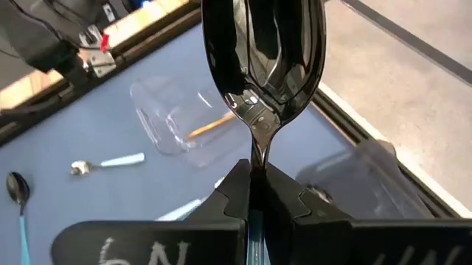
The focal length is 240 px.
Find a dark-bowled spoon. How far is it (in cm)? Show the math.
Pixel: (264, 34)
Endpoints: (216, 86), (317, 86)
Size in pixels = 317 - 216 = 101 px
Physical size: about 3.7 cm
Distance = focal length * physical size / size in pixels = 240 * 3.7 / 101 = 8.8 cm
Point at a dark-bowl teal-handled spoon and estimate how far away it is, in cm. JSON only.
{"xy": [17, 185], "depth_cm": 46.1}
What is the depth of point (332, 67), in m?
1.447
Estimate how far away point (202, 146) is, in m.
0.445
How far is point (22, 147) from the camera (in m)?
0.530
